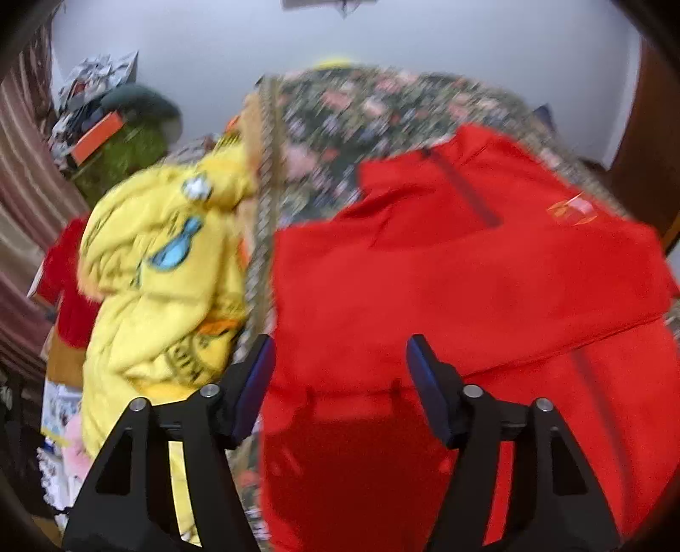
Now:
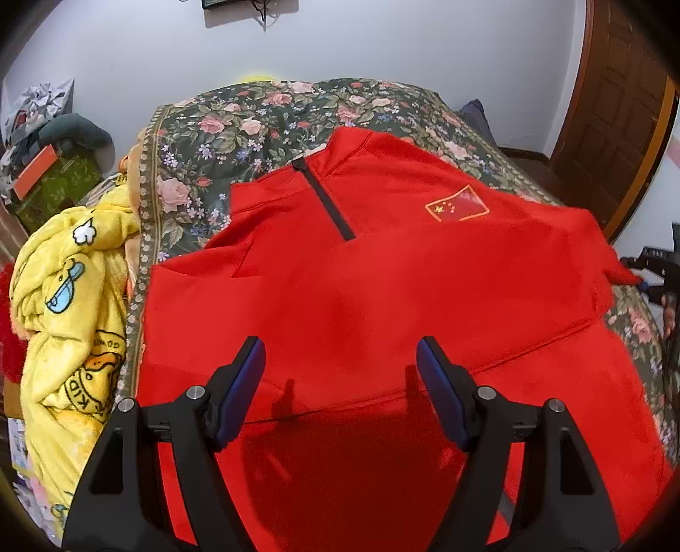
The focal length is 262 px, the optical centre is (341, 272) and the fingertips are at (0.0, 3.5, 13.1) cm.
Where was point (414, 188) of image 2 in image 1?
[535, 189]
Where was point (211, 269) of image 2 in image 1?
[346, 238]
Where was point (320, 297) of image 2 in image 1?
[480, 274]
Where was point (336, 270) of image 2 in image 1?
[490, 251]
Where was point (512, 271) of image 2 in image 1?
[613, 268]
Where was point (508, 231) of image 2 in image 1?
[610, 238]
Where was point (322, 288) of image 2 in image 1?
[480, 266]
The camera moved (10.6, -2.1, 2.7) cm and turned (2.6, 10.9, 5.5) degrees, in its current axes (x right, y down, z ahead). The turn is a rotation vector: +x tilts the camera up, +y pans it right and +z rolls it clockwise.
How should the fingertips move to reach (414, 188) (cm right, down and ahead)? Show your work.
Same point in image 1: (535, 189)
Lens distortion: too large to triangulate
Depth ~ 26.7 cm
Right of the camera ~ 8.0 cm
Down from the camera ~ -9.2 cm
From the fingertips = (right, down, depth) - fingertips = (8.0, -9.2, 26.7) - (0.0, 3.5, 13.1) = (8.0, -12.7, 13.6) cm
If I closed now, would that point be between the fingertips? no
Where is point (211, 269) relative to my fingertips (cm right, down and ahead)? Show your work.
Same point in image 1: (346, 238)
Lens distortion: too large to triangulate
Depth ~ 30.6 cm
Right of the camera ~ -16.6 cm
Down from the camera ~ -0.4 cm
From the fingertips = (right, down, depth) - fingertips = (-16.6, -0.4, 30.6) - (0.0, 3.5, 13.1) = (-16.6, -3.9, 17.5) cm
If I closed now, would that point be between the fingertips? no
